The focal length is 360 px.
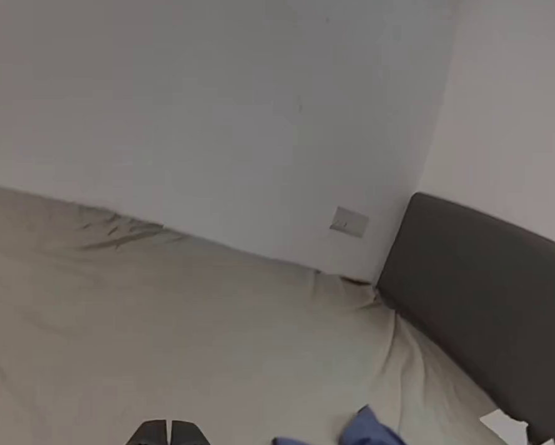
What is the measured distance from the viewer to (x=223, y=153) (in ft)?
4.491

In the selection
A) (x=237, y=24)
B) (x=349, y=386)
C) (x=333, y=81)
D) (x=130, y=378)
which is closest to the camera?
(x=130, y=378)

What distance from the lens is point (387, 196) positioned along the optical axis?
1.627m

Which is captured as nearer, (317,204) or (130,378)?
(130,378)

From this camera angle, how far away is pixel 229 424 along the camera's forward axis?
0.468 meters

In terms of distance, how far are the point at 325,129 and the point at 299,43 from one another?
0.364m

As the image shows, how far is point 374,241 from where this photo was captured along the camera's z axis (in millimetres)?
1664

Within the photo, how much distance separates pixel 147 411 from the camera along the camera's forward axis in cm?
42.0

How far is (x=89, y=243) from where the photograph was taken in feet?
2.995

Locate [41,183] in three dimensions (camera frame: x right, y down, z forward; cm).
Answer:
(-90.3, -17.8, 117.5)

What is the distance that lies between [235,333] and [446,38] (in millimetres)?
1706

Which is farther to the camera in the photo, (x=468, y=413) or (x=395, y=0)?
(x=395, y=0)

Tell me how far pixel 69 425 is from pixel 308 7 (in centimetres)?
156.9

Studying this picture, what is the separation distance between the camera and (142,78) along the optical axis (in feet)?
3.979

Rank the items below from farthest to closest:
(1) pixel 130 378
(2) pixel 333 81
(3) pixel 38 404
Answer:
(2) pixel 333 81 → (1) pixel 130 378 → (3) pixel 38 404

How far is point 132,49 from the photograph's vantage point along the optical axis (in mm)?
1175

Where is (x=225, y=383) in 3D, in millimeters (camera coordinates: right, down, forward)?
(-78, 273, 560)

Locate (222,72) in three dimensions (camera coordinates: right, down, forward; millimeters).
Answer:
(-184, -577, 1297)

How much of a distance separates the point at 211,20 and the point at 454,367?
4.890 feet

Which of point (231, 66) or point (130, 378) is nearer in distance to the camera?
point (130, 378)

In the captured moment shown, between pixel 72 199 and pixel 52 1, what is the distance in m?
0.820

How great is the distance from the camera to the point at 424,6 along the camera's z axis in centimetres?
148.4

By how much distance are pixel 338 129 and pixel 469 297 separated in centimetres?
82.0
